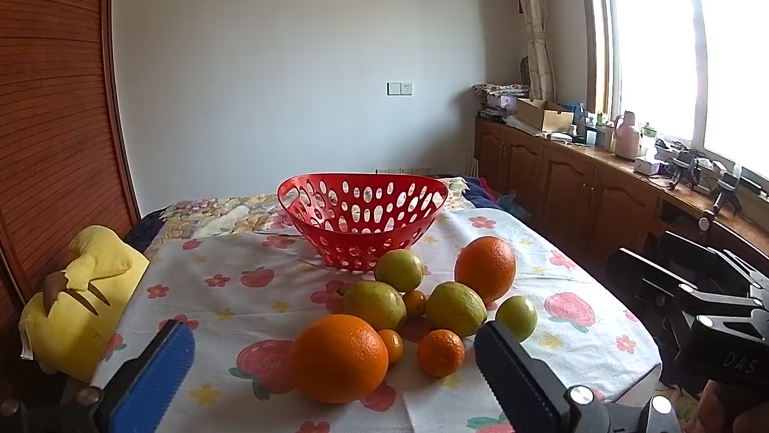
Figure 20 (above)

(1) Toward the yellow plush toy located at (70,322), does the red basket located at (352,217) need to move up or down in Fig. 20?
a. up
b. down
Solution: b.
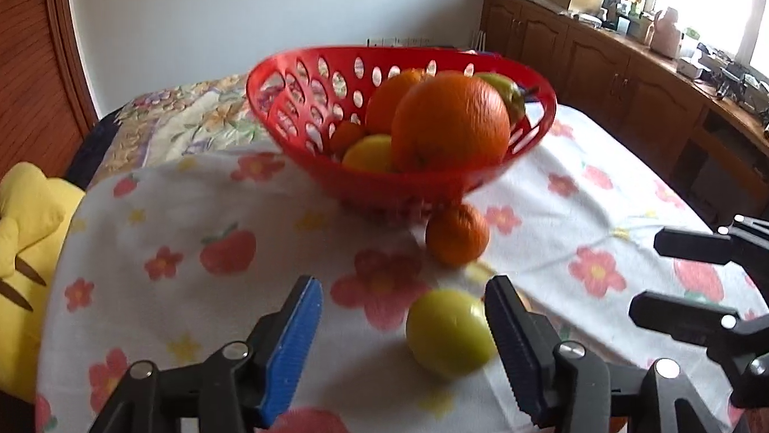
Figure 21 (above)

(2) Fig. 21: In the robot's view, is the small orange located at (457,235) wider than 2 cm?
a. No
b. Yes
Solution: b.
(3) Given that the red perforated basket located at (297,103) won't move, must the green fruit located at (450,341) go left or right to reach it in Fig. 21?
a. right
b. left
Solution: b.
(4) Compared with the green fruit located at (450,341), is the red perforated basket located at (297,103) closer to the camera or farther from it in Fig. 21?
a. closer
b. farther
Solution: b.
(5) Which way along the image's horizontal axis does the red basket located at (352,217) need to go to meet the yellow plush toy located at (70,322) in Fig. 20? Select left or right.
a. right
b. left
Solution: b.
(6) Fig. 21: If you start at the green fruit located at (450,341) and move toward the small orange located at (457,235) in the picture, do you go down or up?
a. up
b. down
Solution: a.
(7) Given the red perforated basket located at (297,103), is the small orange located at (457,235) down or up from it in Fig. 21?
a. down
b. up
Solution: a.
